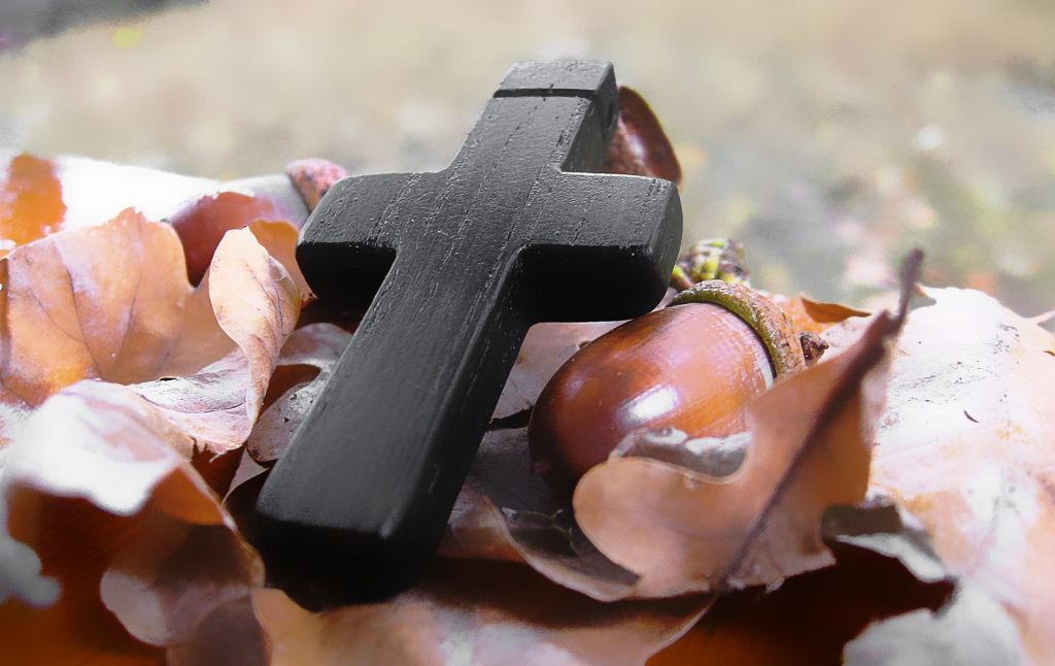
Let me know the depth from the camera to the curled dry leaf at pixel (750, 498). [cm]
10.6 centimetres
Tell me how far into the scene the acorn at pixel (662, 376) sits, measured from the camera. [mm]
120 millimetres
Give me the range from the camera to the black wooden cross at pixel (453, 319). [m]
0.122 metres
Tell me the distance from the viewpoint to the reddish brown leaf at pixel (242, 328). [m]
0.124 metres
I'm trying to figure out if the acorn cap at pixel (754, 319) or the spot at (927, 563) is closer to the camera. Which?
the spot at (927, 563)
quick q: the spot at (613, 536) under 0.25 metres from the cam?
yes
